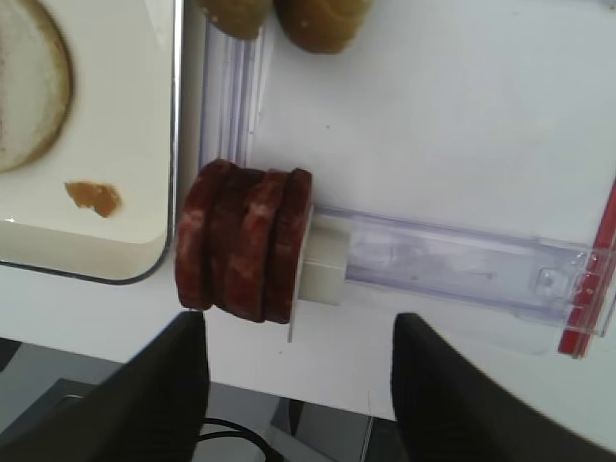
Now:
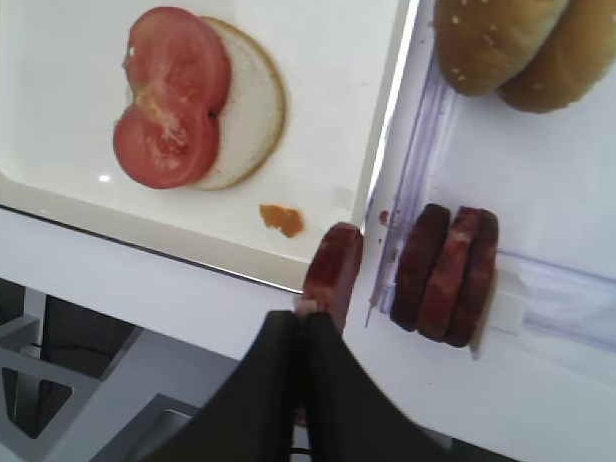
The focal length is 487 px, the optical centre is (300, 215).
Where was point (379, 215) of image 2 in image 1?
hidden
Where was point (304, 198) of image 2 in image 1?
[113, 173]
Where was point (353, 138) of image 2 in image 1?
[156, 96]
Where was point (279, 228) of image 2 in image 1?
[92, 208]
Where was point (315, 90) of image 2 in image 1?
[101, 40]
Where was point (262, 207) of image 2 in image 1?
[68, 185]
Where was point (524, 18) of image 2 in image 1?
out of view
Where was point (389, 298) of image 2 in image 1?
hidden
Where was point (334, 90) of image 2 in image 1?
[123, 39]
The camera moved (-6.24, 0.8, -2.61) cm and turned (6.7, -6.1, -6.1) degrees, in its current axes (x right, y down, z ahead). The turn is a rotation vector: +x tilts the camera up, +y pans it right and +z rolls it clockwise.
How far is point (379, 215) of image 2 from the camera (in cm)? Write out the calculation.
Same point in image 1: hidden, so can't triangulate
Estimated depth ~ 25.7 cm
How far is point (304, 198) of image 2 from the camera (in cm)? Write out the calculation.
Same point in image 1: (113, 173)
Lens distortion: small
Corrected for the turn = (113, 173) rotated by (-6.7, 6.1, 6.1) degrees = (173, 214)
Disparity in x = 173 - 304 = -131 px
Pixels from centre = 173 - 300 = -127 px
Depth = (focal length * move right - pixels from centre * move ahead) / disparity = (487 * (-6.24) - (-127) * (-2.61)) / (-131) = (-3038.88 - 331.47) / (-131) = -3370.35 / (-131) = 25.7 cm
